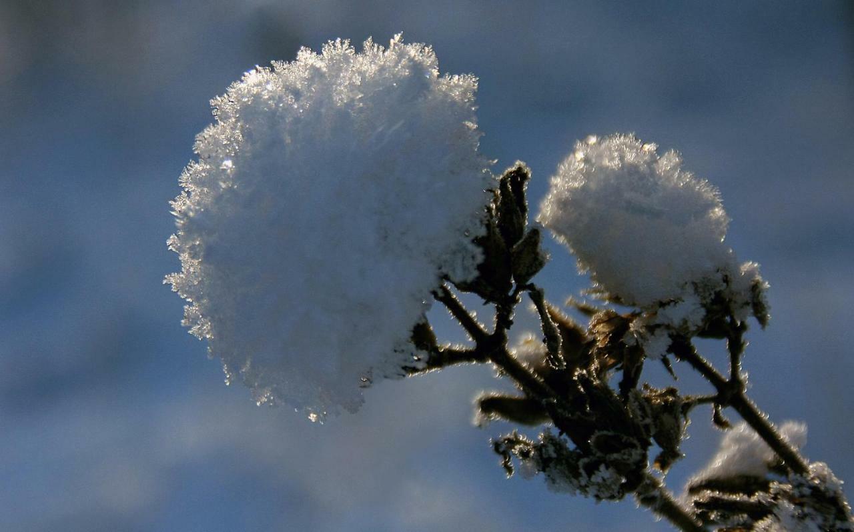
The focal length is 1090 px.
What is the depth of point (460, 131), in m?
0.10
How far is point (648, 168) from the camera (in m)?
0.11
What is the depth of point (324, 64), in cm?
10.0
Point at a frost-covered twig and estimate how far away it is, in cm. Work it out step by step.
Position in the image: (741, 407)
Edge pixels: (676, 341), (806, 471)
Size in pixels = √((806 − 676)² + (471 − 341)²) = 184 px
Actual size ≈ 2.0 cm
Distance from the camera = focal length × actual size ÷ size in pixels = 1090 × 2.0 ÷ 184 = 11.8 cm
